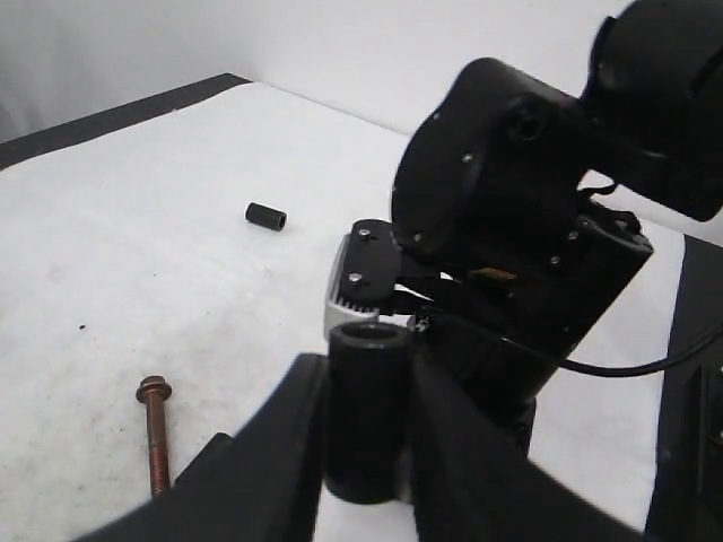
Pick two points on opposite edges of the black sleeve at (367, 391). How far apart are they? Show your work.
Real size ≈ 3.5 cm
Opposite edges: (360, 504), (373, 320)
Size in the image = √((373 - 360)² + (504 - 320)²) = 184 px
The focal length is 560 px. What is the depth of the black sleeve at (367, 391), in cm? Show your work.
Depth = focal length · real size / size in the image = 560 · 3.5 / 184 = 10.7 cm
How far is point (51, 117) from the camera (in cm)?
105.7
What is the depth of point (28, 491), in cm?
28.3
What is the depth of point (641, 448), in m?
0.357
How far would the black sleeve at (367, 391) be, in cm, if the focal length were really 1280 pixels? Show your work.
Depth = focal length · real size / size in the image = 1280 · 3.5 / 184 = 24.3 cm
